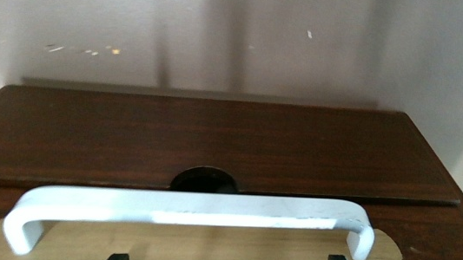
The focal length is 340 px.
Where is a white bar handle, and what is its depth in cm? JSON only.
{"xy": [188, 210], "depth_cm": 14.4}
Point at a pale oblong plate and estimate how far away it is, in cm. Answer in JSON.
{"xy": [188, 252], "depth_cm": 16.2}
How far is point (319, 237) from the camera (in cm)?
17.4
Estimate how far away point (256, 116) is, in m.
0.263
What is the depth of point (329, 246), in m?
0.170
